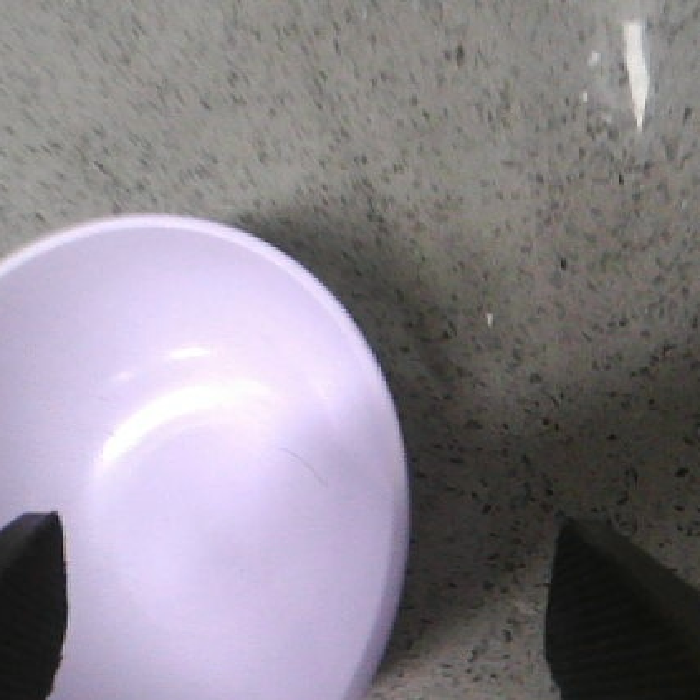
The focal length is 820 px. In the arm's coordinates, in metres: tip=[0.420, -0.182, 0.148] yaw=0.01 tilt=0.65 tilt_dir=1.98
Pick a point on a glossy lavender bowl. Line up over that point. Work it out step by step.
Glossy lavender bowl: pixel (151, 379)
Where the gripper would land: (394, 567)
Offset right in the picture: about -0.062 m
Offset up in the picture: about 0.046 m
Picture right, in the arm's axes = (cos(yaw), sin(yaw)) = (cos(0.01), sin(0.01)) = (1.000, 0.010)
Picture up, in the arm's axes = (-sin(yaw), cos(yaw)) = (-0.010, 1.000)
Move = offset right * picture right + offset up * picture up = -0.062 * (1.000, 0.010) + 0.046 * (-0.010, 1.000) = (-0.062, 0.045) m
Goal = tip + move = (0.420, -0.182) + (-0.062, 0.045) = (0.358, -0.137) m
Distance to move = sqrt((-0.062)^2 + 0.045^2) = 0.077 m
Already lined up (within 0.02 m)? 0.077 >= 0.02, so no
